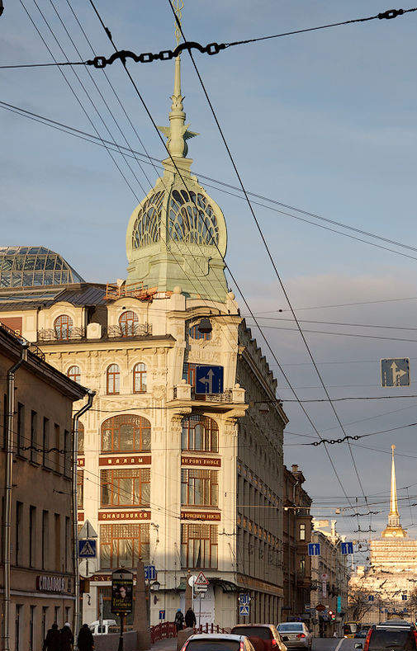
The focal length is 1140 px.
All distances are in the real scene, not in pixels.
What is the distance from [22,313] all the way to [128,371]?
8.58 metres

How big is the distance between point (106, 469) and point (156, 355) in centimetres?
805

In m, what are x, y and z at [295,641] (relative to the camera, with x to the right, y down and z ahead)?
(4.49, 16.37, 59.00)

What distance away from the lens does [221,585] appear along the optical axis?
240 ft

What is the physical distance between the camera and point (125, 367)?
74924mm

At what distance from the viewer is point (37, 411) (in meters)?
42.3

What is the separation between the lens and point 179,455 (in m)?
73.0

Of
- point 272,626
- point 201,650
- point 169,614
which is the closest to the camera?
point 201,650

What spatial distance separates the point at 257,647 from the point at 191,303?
41417 millimetres

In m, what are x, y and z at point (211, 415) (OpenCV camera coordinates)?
(0.22, 5.90, 74.88)

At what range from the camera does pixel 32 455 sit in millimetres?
41371

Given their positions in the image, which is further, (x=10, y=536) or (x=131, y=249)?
(x=131, y=249)

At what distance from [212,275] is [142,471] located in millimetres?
14147

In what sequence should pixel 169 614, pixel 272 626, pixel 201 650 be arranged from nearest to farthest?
pixel 201 650
pixel 272 626
pixel 169 614

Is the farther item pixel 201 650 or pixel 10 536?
pixel 10 536

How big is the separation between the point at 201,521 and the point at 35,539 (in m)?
32.7

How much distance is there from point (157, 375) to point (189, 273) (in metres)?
7.44

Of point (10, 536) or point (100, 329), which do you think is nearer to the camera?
point (10, 536)

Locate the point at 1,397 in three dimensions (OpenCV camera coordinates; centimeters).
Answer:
(-687, 238, 3787)

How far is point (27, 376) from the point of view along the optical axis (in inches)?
1607

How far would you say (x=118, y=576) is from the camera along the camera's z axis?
4403cm

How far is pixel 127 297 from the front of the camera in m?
75.0

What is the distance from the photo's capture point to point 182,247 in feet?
251
